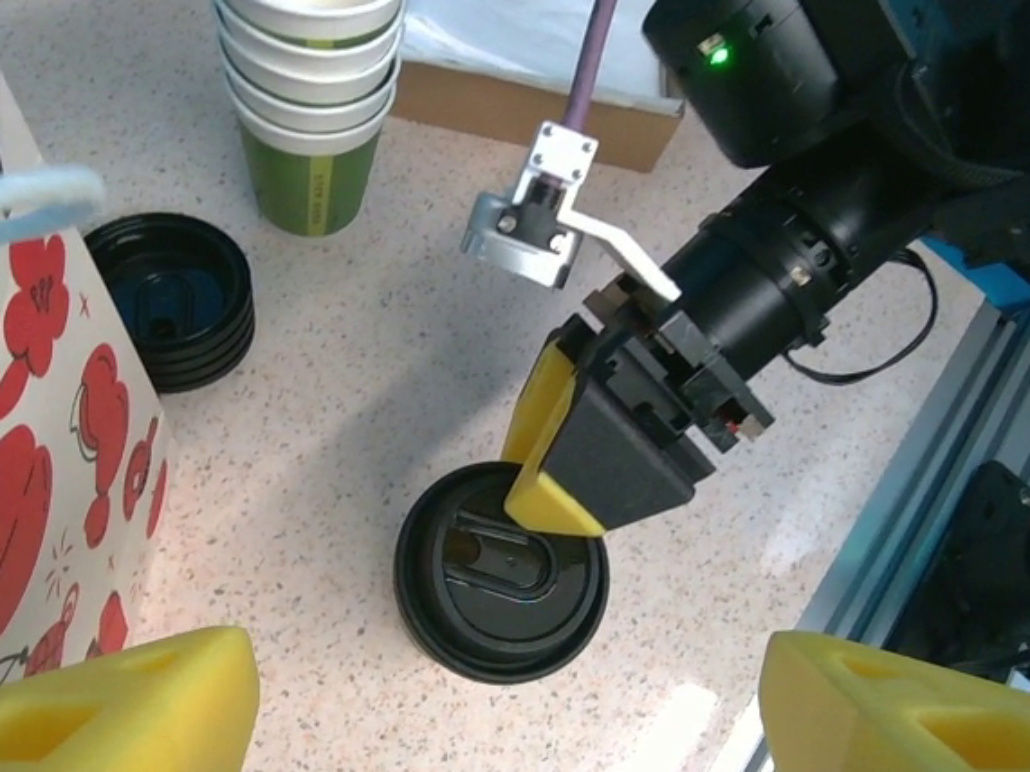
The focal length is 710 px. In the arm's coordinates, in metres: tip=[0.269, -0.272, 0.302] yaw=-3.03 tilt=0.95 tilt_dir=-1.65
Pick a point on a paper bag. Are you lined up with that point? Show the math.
Paper bag: pixel (29, 460)
Where the gripper would land, going straight down: (356, 725)
Error right in the picture ≈ -0.108 m
Error up in the picture ≈ 0.059 m
Picture right, in the arm's axes = (cos(yaw), sin(yaw)) = (cos(-3.03), sin(-3.03)) = (-0.994, -0.111)
Picture up, in the arm's axes = (-sin(yaw), cos(yaw)) = (0.111, -0.994)
Move = error right × picture right + error up × picture up = -0.108 × (-0.994, -0.111) + 0.059 × (0.111, -0.994) = (0.114, -0.047) m
New position = tip + move = (0.269, -0.272) + (0.114, -0.047) = (0.383, -0.319) m
Length of the move = √(0.114² + (-0.047)²) = 0.123 m
Lined up (within 0.02 m)? 0.123 ≥ 0.02, so no
